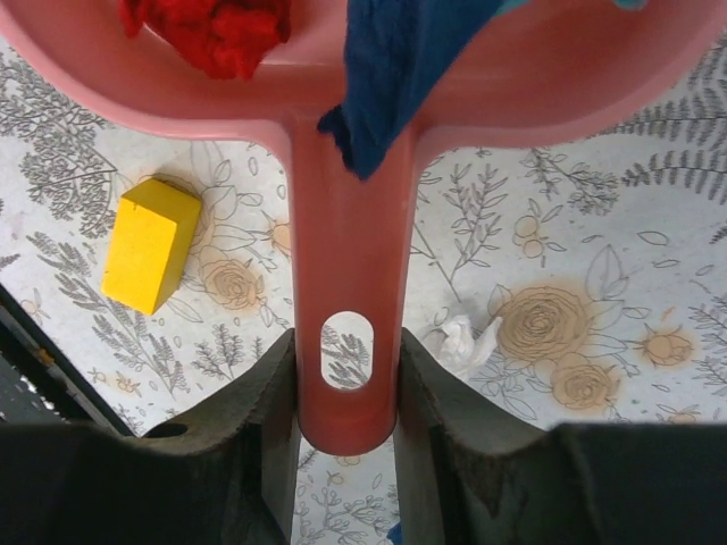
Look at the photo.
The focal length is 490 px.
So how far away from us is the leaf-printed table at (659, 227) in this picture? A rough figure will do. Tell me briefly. Around 195 mm.
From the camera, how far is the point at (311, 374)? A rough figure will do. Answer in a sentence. It's roughly 120 mm from the lens.
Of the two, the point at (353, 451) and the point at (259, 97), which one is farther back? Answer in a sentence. It's the point at (353, 451).
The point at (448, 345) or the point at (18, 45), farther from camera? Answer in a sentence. The point at (448, 345), it's more distant.
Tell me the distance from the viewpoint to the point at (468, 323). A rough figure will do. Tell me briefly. Around 212 mm.
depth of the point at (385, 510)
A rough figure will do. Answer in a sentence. Its depth is about 289 mm.
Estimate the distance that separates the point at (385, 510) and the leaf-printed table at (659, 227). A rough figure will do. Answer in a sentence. The distance is about 212 mm.
